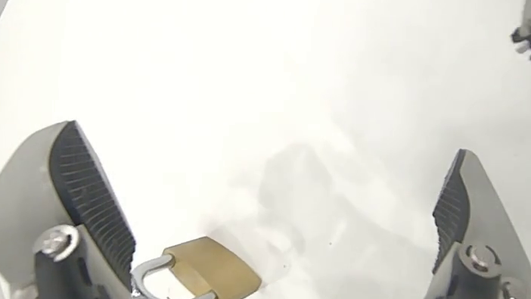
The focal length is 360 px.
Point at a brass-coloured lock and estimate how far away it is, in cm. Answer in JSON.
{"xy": [206, 265], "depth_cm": 18.7}
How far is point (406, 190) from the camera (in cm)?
15.8
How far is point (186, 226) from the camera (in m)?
0.222
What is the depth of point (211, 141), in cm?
21.4
